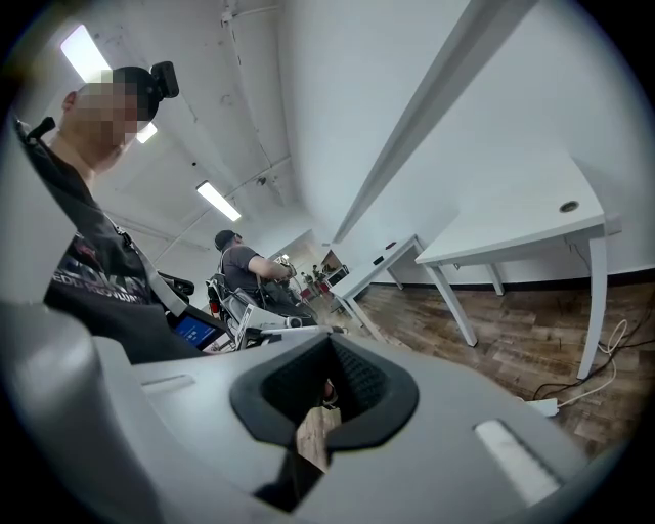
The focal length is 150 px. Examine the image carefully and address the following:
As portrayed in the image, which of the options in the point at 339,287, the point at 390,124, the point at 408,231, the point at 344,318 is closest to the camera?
the point at 390,124

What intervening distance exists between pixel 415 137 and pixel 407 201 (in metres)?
0.57

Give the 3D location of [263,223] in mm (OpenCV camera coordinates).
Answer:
(-1759, -896, 3800)

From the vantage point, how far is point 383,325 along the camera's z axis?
1.80 meters

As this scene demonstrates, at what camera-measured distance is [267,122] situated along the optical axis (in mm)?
1634

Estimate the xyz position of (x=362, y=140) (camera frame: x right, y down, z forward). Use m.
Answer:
(0.258, -0.944, 1.055)

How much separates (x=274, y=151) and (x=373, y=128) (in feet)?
6.55

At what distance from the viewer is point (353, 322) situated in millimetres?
2518

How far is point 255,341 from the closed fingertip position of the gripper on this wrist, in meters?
0.15

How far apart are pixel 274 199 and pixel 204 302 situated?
10.854 ft

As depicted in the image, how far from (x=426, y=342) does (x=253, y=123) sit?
3075mm

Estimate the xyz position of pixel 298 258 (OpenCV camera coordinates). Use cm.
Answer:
(-108.0, 2.0, 507.1)

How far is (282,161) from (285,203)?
4.670 ft

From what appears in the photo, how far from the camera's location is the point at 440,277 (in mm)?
739

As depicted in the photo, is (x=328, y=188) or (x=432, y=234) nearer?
(x=432, y=234)

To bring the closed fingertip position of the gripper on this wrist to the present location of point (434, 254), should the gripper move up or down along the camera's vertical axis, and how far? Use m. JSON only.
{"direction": "up", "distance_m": 0.070}

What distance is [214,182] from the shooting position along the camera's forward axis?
6.837ft

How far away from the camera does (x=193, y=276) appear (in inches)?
131.09

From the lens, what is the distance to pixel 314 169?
6.843 feet

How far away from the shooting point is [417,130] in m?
0.77

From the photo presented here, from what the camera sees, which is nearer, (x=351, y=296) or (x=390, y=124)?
(x=390, y=124)

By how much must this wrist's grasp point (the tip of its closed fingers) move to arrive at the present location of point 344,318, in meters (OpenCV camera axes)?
(0.275, 1.146, 2.793)

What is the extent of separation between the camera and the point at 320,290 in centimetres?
503.6

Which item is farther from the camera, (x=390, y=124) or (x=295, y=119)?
(x=295, y=119)

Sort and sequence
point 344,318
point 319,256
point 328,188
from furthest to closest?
point 319,256 → point 344,318 → point 328,188

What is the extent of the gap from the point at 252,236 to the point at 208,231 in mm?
1093

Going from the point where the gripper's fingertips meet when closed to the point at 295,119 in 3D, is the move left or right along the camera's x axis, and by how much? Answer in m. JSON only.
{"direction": "left", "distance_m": 0.445}
